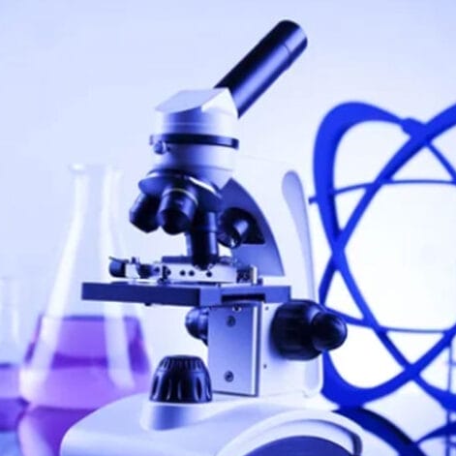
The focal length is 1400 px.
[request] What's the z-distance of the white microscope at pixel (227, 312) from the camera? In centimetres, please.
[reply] Looks like 103 centimetres.
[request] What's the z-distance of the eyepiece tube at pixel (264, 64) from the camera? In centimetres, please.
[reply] Looks like 108 centimetres.
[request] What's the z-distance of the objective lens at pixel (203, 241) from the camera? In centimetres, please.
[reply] Looks like 96 centimetres.
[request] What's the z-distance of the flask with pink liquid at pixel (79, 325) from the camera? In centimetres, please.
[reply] Looks like 129 centimetres.
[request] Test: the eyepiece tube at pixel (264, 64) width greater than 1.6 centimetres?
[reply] Yep
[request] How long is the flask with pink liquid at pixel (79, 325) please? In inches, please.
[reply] It's about 9 inches long.
